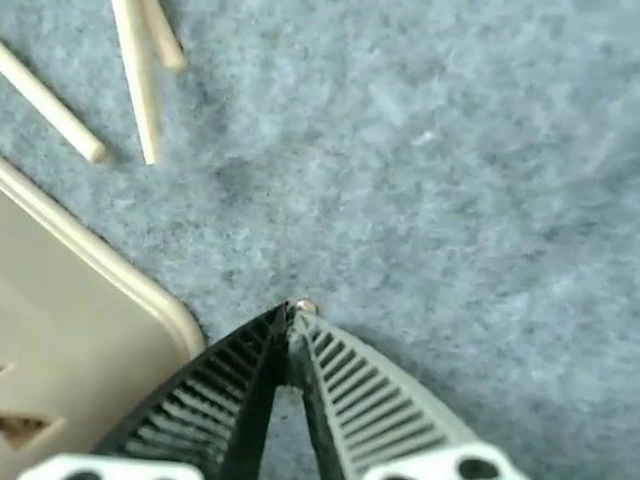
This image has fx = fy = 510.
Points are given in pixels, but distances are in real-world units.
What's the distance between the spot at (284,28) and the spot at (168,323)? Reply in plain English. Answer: Straight-line distance, the spot at (284,28) to the spot at (168,323): 8.5 centimetres.
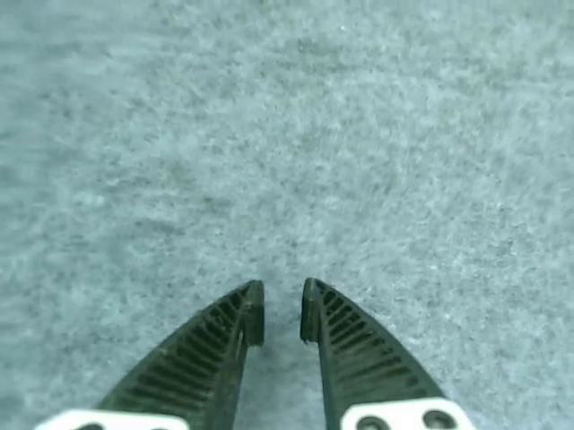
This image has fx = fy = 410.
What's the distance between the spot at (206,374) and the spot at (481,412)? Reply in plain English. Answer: Straight-line distance, the spot at (206,374) to the spot at (481,412): 13.8 centimetres.
